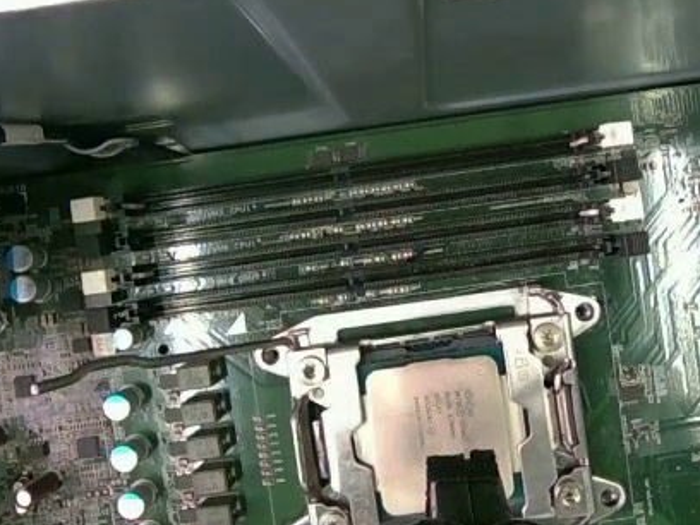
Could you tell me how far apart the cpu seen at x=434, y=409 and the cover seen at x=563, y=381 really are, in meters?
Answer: Best guess: 0.038 meters.
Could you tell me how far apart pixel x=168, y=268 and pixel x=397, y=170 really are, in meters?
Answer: Best guess: 0.073 meters.
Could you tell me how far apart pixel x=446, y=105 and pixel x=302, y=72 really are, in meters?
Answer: Best guess: 0.066 meters.
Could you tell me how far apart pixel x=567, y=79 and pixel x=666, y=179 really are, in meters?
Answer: Best guess: 0.048 meters.
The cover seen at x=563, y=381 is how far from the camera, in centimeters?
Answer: Estimated at 19.4 centimeters.
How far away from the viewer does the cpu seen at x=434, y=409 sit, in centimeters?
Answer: Its depth is about 19.6 centimeters.
